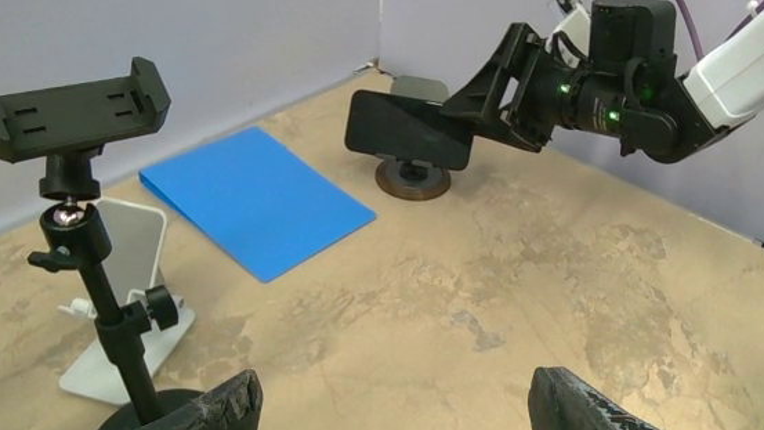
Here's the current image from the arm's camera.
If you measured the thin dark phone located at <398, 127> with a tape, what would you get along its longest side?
142 millimeters.
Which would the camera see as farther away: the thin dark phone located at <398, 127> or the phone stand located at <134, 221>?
The thin dark phone.
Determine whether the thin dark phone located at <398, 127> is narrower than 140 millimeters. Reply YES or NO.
YES.
